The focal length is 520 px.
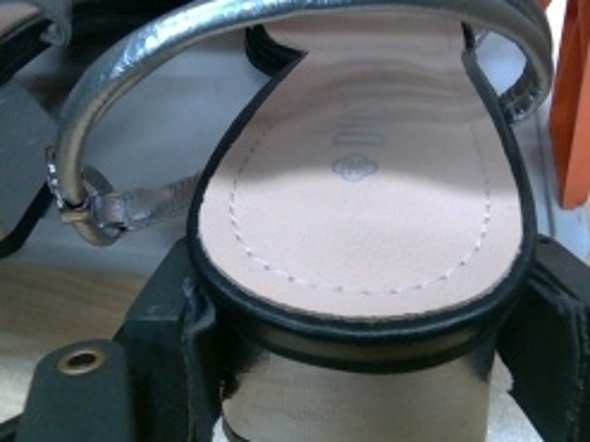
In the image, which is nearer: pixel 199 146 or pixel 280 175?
pixel 280 175

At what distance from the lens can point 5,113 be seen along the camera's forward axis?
0.497 feet

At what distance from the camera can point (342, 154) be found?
3.66 inches

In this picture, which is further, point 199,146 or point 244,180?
point 199,146

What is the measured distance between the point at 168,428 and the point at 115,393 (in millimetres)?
14

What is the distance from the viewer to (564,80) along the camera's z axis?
154 millimetres

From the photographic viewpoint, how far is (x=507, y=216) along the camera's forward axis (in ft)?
0.257

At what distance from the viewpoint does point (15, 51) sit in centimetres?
14.5

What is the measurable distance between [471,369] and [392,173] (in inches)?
1.34

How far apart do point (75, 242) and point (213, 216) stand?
0.095 metres

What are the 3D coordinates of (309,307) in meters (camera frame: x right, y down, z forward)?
(0.002, 0.011, 0.068)

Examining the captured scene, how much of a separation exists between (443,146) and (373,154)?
1.2 cm

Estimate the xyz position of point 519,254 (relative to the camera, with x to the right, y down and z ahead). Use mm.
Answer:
(32, 5, 73)

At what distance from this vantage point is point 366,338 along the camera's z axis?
0.065 meters

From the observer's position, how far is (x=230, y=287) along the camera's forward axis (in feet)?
0.236

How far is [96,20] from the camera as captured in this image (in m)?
0.207

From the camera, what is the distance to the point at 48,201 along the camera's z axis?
0.565ft

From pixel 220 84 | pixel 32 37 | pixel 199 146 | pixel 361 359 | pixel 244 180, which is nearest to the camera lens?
pixel 361 359

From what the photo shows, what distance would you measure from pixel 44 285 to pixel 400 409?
0.131m

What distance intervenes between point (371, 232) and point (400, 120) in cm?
3.0

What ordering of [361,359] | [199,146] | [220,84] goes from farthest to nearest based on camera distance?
[220,84] > [199,146] > [361,359]

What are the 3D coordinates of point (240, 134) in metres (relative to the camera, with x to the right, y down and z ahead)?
(-0.010, -0.016, 0.099)

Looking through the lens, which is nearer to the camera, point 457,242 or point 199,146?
point 457,242
